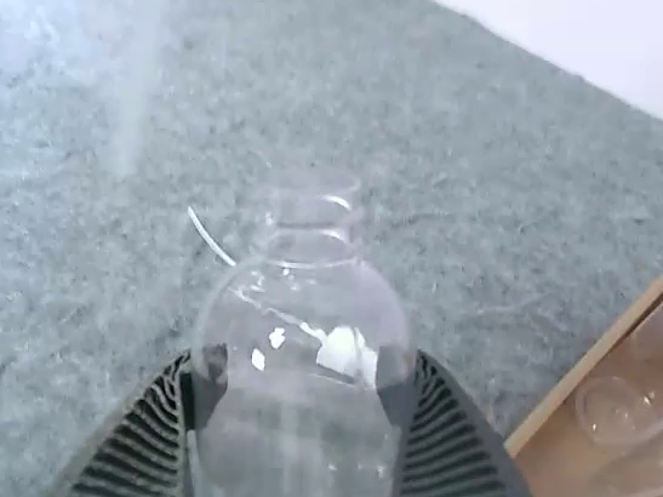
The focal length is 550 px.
Is the point at (0, 68) nearer to the point the photo was taken from than the point at (444, 478)?
No.
Are the camera and the point at (262, 34) more than 0.21 m apart?
Yes.
camera to the point at (179, 490) distance pls
In meters, please.
0.08 m.
How far from the camera would you say the point at (109, 41) is in meters?
0.41 m.
Tell me the distance from the camera to the point at (97, 492). In meters, please.
0.08 m.
